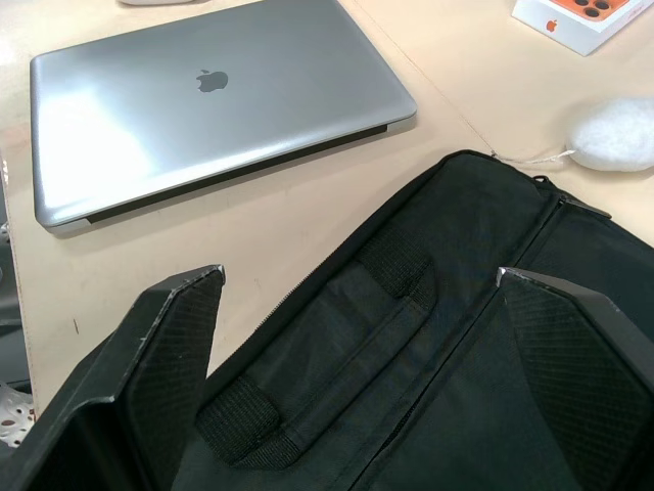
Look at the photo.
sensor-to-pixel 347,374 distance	23 centimeters
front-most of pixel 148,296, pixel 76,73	Pixel 148,296
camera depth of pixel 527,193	27 centimeters
